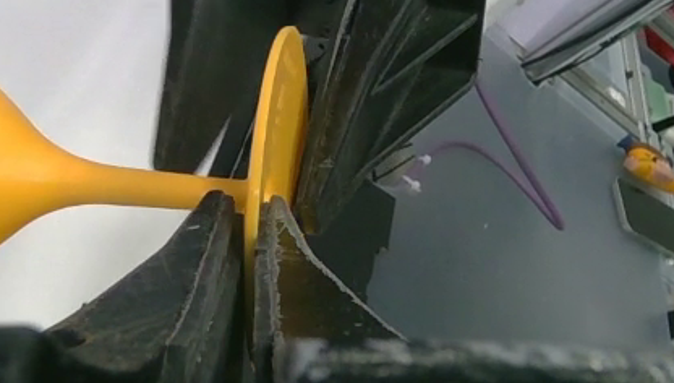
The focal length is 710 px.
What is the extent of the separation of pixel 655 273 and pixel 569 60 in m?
0.26

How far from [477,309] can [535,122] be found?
0.948ft

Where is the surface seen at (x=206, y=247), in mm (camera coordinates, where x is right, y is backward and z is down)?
(-20, -108, 8)

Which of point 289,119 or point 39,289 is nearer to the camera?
point 289,119

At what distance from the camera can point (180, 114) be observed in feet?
0.60

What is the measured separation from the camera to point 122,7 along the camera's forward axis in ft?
1.66

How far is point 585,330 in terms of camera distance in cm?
69.6

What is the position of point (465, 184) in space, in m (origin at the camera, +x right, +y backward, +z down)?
(0.120, -0.678, -0.008)

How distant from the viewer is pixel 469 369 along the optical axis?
0.03 m

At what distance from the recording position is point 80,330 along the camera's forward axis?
7.7 centimetres

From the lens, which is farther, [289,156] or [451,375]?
[289,156]

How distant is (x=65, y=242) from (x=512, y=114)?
1.752 ft

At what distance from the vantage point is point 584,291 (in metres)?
0.72

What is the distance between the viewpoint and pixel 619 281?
2.533 ft

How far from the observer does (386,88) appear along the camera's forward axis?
0.20 meters

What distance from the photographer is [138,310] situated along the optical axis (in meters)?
0.08

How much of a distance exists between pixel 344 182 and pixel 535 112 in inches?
26.52

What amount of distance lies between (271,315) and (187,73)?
113 millimetres

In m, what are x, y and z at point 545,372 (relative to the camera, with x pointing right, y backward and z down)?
(0.009, -0.034, 0.008)

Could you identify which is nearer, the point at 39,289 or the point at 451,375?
the point at 451,375

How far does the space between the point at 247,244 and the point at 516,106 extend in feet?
2.37

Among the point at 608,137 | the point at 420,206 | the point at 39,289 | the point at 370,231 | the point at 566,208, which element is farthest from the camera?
the point at 608,137

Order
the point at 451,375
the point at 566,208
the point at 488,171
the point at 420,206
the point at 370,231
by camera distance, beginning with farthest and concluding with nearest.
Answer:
the point at 566,208, the point at 488,171, the point at 420,206, the point at 370,231, the point at 451,375
